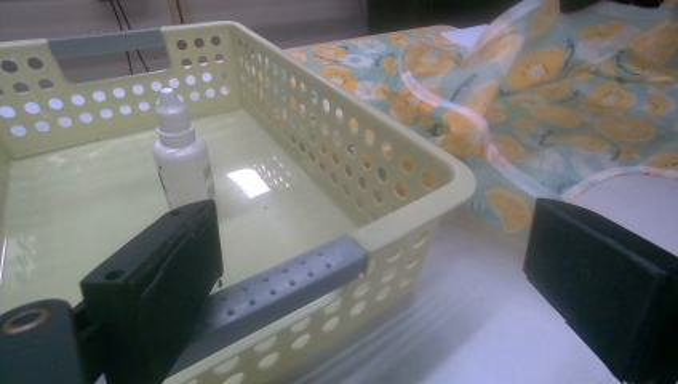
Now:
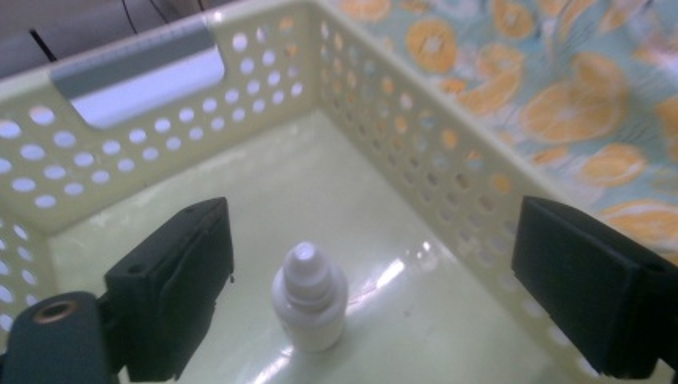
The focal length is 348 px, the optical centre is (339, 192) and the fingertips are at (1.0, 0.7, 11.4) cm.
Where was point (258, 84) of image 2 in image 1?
[194, 78]
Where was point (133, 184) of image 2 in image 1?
[88, 135]
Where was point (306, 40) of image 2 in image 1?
[231, 54]
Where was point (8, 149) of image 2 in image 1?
[4, 82]
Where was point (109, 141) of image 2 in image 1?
[77, 95]
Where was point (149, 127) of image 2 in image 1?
[109, 91]
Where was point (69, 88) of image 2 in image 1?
[58, 50]
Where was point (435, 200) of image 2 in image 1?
[311, 151]
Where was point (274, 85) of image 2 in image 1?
[207, 82]
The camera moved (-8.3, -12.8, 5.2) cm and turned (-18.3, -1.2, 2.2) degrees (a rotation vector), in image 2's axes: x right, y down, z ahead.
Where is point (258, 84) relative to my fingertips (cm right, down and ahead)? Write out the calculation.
Same point in image 1: (194, 78)
Lens distortion: small
Corrected for the turn = (194, 78) rotated by (18.3, 1.2, -2.2) degrees = (171, -56)
Disparity in y = -56 − 84 = -140 px
Pixels from centre = -56 − 192 = -248 px
Depth = (focal length × move down − pixels from centre × move ahead) / disparity = (348 × (-12.8) − (-248) × 5.2) / (-140) = (-4454.4 − (-1289.6)) / (-140) = -3164.8 / (-140) = 22.6 cm
Right of the camera = (x − centre x) × depth / focal length = (258 − 339) × 22.6 / 348 = -5.3 cm
Down from the camera = (y − centre y) × depth / focal length = (84 − 192) × 22.6 / 348 = -7.0 cm
From the fingertips = (right, down, depth) − fingertips = (-5.3, -7.0, 22.6) − (1.0, 0.7, 11.4) = (-6.3, -7.7, 11.2) cm
Between the fingers? no
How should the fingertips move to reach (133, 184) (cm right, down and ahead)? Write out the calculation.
Same point in image 1: (88, 135)
Lens distortion: small
Corrected for the turn = (88, 135) rotated by (18.3, 1.2, -2.2) degrees = (69, 23)
Disparity in y = 23 − 184 = -161 px
Pixels from centre = 23 − 192 = -169 px
Depth = (focal length × move down − pixels from centre × move ahead) / disparity = (348 × (-12.8) − (-169) × 5.2) / (-161) = (-4454.4 − (-878.8)) / (-161) = -3575.6 / (-161) = 22.2 cm
Right of the camera = (x − centre x) × depth / focal length = (133 − 339) × 22.2 / 348 = -13.1 cm
Down from the camera = (y − centre y) × depth / focal length = (184 − 192) × 22.2 / 348 = -0.5 cm
From the fingertips = (right, down, depth) − fingertips = (-13.1, -0.5, 22.2) − (1.0, 0.7, 11.4) = (-14.1, -1.2, 10.8) cm
Between the fingers? no
